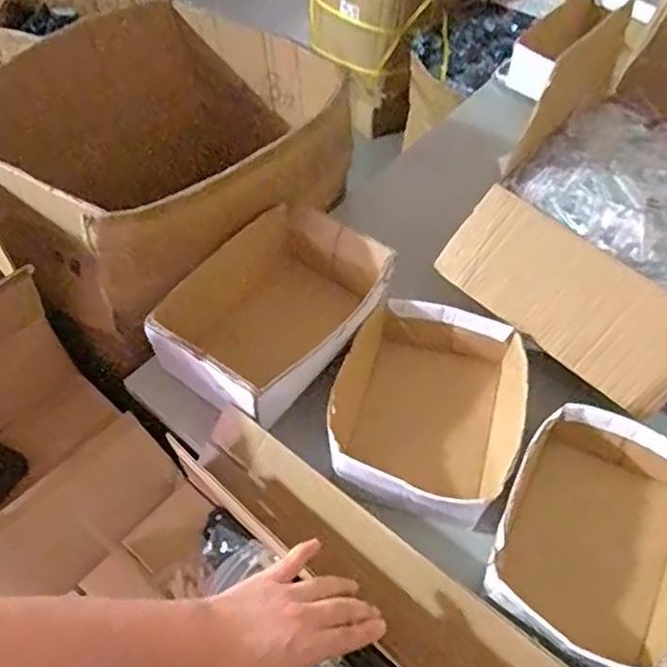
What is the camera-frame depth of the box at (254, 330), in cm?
75.8
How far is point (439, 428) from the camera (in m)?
0.675
